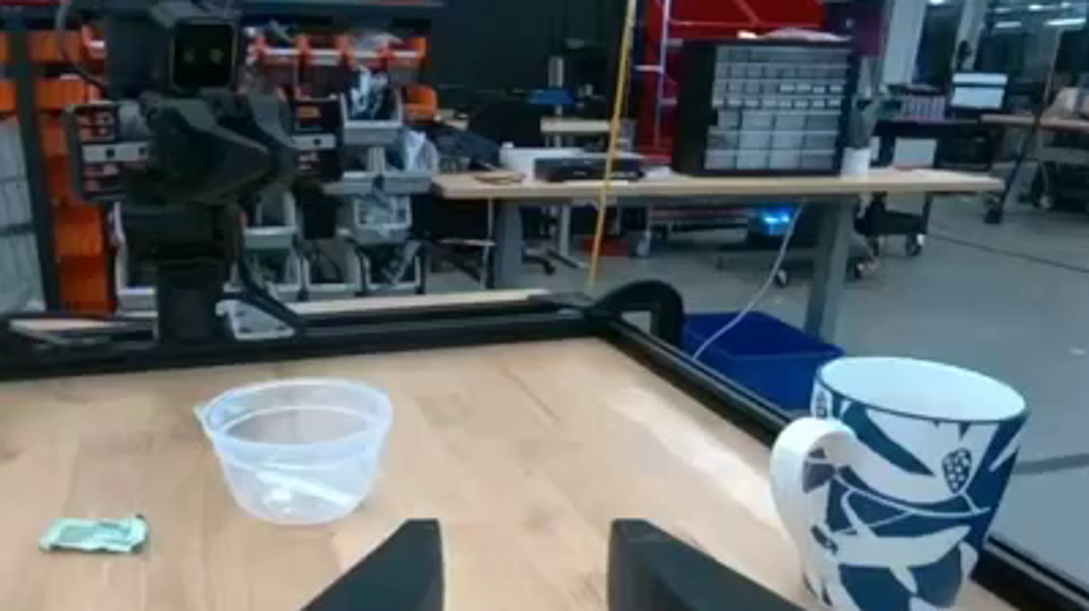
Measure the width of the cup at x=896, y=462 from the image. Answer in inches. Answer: 3.9 in
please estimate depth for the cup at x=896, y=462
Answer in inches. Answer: 14.3 in
